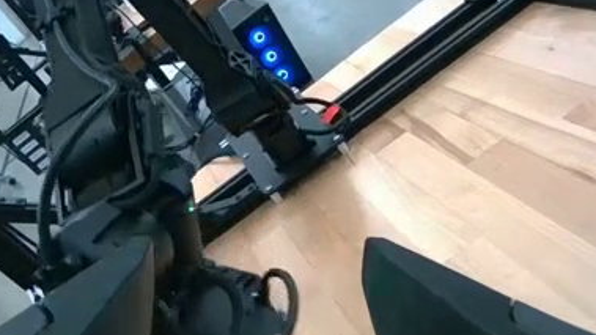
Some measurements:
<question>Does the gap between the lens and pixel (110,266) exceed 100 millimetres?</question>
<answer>No.</answer>
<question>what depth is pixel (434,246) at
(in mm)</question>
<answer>496 millimetres.</answer>
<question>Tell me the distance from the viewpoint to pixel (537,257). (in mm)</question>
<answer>439 millimetres.</answer>
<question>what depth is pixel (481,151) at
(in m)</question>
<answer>0.554 metres.</answer>
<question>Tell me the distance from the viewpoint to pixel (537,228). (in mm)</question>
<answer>458 millimetres.</answer>
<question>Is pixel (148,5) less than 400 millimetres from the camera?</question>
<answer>No.</answer>
